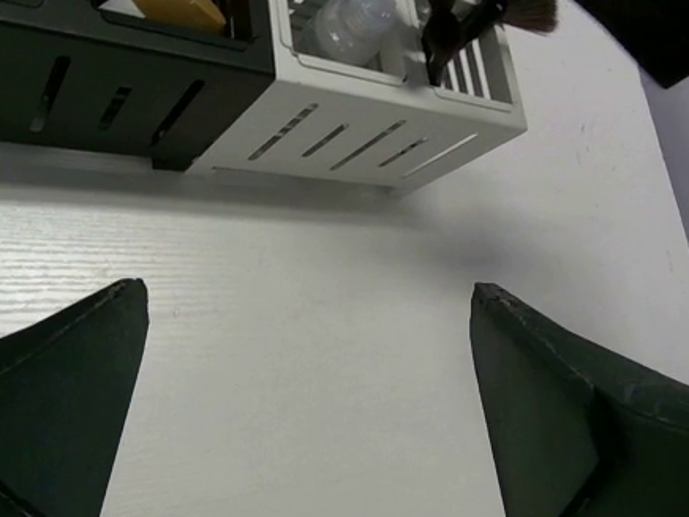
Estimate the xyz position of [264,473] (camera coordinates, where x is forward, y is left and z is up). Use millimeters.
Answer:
(382, 49, -130)

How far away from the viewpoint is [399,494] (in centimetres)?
43.3

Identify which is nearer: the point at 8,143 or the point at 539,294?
the point at 8,143

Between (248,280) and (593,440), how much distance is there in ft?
1.115

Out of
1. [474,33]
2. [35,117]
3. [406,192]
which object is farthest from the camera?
[406,192]

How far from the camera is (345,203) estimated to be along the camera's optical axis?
472 mm

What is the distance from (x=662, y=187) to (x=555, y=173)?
212mm

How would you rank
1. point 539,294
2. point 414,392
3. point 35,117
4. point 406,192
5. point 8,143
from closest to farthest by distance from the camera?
1. point 35,117
2. point 8,143
3. point 414,392
4. point 406,192
5. point 539,294

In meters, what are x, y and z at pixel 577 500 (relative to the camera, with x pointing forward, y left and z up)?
(0.088, -0.032, -0.033)

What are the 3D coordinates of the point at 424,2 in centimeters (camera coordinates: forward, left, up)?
(39.5, -5.2, 16.6)

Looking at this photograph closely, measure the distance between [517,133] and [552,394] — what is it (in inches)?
13.26

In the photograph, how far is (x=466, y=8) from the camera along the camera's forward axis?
412mm

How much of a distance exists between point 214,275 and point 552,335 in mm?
311

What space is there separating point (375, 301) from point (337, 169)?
4.06 inches

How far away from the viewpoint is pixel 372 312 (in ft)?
1.506

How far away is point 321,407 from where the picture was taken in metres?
0.415

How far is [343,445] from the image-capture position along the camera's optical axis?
1.371ft

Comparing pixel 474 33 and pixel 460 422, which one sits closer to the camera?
pixel 474 33

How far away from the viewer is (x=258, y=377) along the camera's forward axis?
0.395 meters

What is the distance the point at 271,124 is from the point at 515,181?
12.90 inches

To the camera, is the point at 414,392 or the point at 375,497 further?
the point at 414,392

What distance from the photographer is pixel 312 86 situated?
1.016 feet

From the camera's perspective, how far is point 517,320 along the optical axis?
117mm
